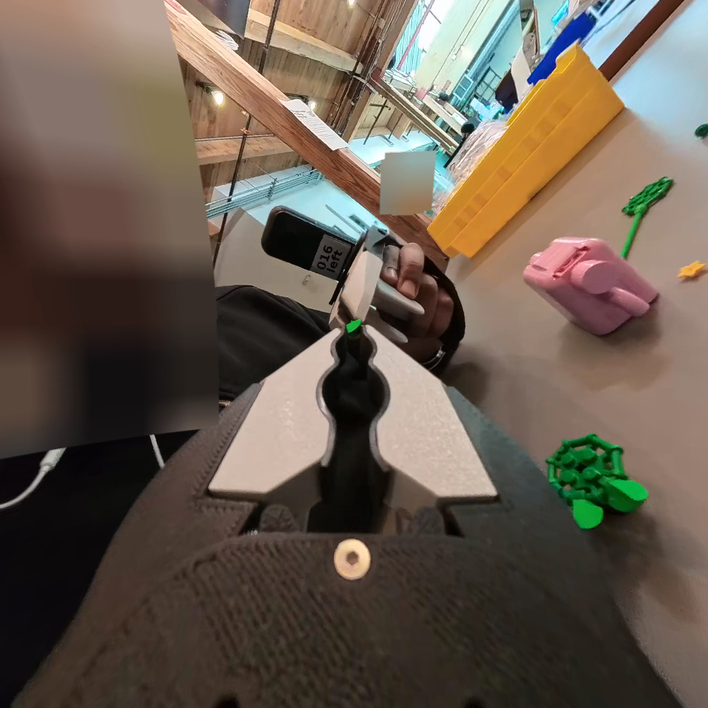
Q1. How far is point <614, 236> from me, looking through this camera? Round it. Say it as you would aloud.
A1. Twenty-three centimetres

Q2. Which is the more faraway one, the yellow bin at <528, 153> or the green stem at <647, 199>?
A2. The yellow bin

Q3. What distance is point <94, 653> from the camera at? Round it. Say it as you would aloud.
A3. Four centimetres

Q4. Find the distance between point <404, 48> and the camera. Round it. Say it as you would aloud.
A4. Four hundred eighty-six centimetres

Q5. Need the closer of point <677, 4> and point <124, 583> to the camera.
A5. Point <124, 583>

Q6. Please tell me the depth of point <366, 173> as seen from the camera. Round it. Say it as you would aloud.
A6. One hundred eighty-three centimetres

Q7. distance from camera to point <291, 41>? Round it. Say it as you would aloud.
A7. Three hundred twenty-eight centimetres

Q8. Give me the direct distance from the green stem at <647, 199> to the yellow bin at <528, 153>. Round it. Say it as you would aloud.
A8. Twenty-nine centimetres

